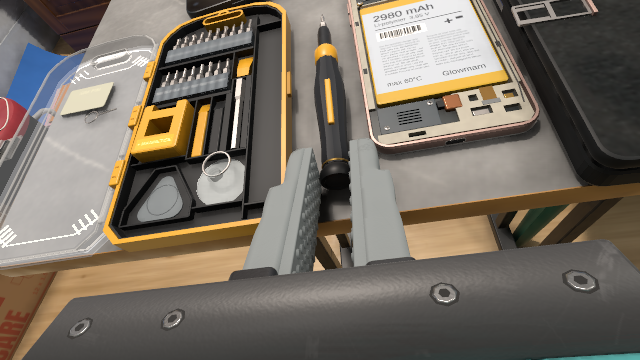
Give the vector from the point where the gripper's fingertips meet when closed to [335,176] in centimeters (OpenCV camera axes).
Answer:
(0.0, 0.6, -0.4)

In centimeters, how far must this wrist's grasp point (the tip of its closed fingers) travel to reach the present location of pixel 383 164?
2.5

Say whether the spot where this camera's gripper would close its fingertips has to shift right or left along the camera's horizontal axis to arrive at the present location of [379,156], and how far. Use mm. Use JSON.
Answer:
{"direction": "right", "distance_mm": 22}

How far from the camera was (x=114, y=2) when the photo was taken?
0.31 meters

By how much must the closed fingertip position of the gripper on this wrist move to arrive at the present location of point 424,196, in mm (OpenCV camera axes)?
(39, 15, -5)

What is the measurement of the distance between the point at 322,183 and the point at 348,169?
0.01m

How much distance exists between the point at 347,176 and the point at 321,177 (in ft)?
0.04

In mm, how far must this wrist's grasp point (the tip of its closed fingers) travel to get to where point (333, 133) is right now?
15

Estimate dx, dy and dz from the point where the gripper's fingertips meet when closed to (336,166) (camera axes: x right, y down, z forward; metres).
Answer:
(0.000, 0.002, -0.006)

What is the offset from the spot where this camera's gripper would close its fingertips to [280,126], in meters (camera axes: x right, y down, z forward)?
(-0.027, -0.019, 0.018)

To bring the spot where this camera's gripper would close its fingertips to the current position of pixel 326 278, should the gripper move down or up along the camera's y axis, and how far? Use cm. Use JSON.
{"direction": "down", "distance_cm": 2.7}

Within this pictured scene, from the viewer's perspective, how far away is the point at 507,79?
0.16 metres

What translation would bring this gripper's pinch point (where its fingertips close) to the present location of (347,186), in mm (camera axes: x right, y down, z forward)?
(6, 11, 2)

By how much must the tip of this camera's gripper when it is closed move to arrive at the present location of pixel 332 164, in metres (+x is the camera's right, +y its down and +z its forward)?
(-0.001, 0.001, -0.005)

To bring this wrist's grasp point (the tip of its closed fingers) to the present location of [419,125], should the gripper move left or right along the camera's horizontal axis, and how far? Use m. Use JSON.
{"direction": "right", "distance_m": 0.040}

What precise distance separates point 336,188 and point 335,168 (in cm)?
1.4

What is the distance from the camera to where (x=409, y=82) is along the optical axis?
0.570ft

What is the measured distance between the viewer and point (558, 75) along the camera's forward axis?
0.14 metres

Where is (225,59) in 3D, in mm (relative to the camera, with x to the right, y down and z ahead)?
(-61, -77, 217)

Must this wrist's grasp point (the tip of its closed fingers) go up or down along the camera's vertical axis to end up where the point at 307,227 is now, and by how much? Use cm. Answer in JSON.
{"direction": "down", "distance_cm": 2.3}
